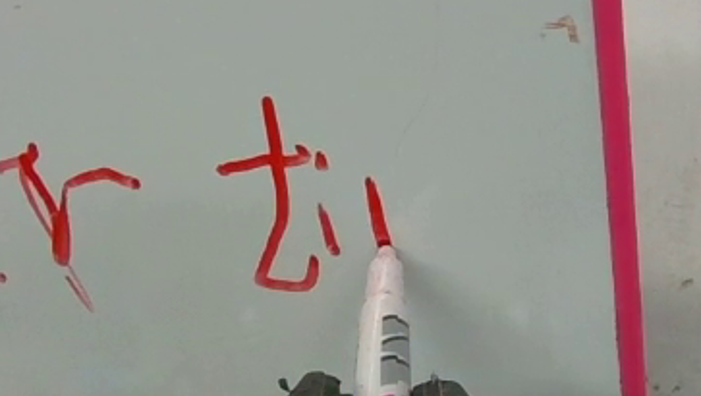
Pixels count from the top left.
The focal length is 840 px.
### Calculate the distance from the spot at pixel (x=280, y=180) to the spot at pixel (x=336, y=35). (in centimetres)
~3.6 centimetres

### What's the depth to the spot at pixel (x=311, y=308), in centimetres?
It's about 20.4 centimetres away.

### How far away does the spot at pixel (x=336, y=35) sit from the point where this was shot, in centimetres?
That's 18.3 centimetres.

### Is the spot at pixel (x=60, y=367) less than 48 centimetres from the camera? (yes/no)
yes

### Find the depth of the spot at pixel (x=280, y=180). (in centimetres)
19.6 centimetres.

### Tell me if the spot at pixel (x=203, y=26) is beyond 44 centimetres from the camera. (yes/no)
no

